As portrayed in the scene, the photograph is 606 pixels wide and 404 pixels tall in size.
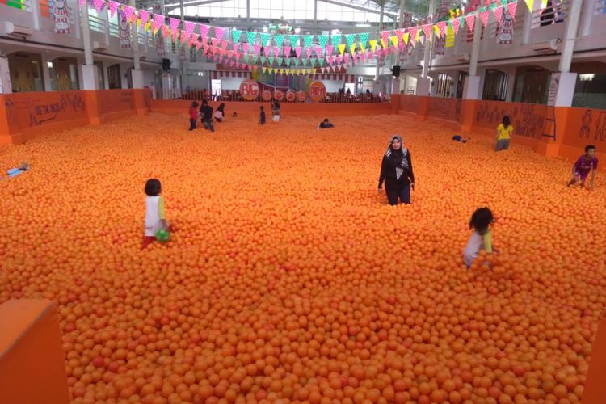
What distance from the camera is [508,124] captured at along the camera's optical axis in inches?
543

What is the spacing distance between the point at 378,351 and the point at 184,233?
382 cm

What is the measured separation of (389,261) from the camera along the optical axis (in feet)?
18.8

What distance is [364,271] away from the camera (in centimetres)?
547

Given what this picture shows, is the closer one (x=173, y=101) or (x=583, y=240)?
(x=583, y=240)

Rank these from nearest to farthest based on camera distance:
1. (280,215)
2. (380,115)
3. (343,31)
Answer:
(280,215)
(380,115)
(343,31)

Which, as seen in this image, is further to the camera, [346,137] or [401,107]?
[401,107]

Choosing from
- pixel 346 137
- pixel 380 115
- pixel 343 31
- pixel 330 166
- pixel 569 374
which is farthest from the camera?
pixel 343 31

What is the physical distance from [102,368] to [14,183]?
7.20 metres

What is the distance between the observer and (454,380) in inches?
134

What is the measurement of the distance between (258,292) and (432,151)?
11.0 meters

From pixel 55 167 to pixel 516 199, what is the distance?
10.6 m

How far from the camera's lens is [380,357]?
3.73 metres

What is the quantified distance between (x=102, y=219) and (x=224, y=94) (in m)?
25.8

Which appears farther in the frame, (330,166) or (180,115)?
(180,115)

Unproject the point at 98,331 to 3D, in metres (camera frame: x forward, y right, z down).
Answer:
(4.12, -1.94, 1.23)

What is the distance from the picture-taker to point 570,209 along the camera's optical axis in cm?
802

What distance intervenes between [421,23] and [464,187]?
1903cm

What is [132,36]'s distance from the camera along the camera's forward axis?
2511cm

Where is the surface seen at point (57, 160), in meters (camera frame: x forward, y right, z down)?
(11.34, -6.41, -1.09)

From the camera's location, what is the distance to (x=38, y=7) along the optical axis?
18.1m

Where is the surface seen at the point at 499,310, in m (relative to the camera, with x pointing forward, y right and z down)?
(4.50, 2.04, 1.13)

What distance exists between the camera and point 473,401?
3230mm
